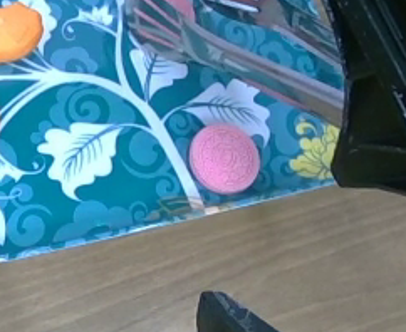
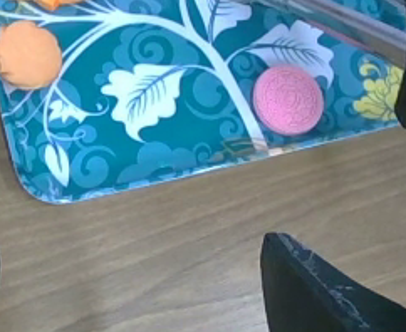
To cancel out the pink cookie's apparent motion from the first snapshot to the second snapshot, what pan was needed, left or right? right
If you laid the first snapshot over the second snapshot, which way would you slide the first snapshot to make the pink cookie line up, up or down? up
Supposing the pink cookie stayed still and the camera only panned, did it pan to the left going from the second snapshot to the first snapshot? no
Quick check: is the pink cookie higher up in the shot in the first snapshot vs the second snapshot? no
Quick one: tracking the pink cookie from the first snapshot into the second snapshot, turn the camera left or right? right
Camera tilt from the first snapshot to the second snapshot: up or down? down
